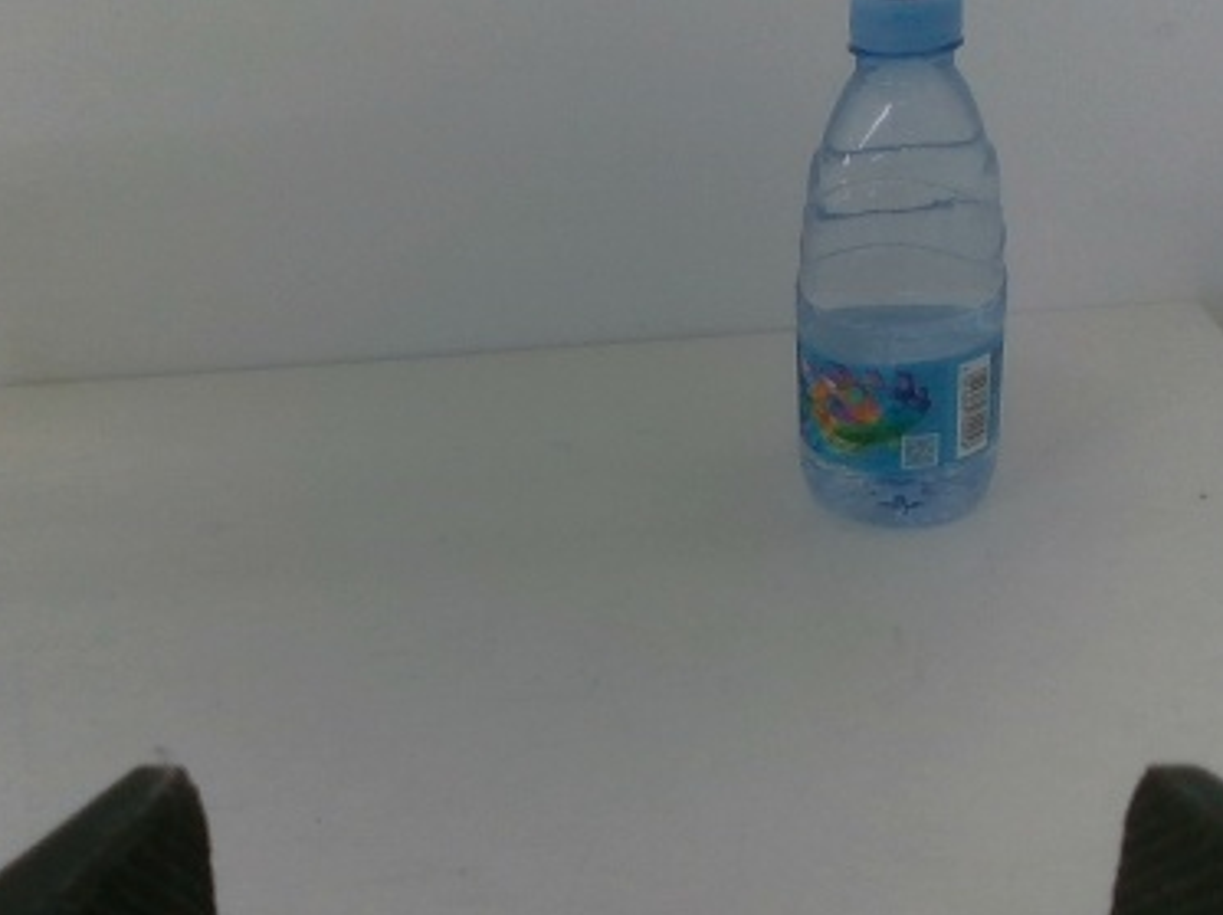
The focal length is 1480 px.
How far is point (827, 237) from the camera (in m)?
0.460
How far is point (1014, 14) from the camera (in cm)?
57.0
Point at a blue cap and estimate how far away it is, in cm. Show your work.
Pixel: (906, 11)
Edge pixels: (850, 18), (959, 18)
Apparent span = 959 - 850 = 109 px
Physical span ~ 3.1 cm
Depth = focal length * physical span / apparent span = 1480 * 3.1 / 109 = 42.1 cm
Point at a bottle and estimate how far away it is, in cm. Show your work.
Pixel: (900, 286)
Edge pixels: (801, 252), (1001, 252)
Apparent span = 1001 - 801 = 200 px
Physical span ~ 6.1 cm
Depth = focal length * physical span / apparent span = 1480 * 6.1 / 200 = 45.1 cm
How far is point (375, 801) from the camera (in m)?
0.389
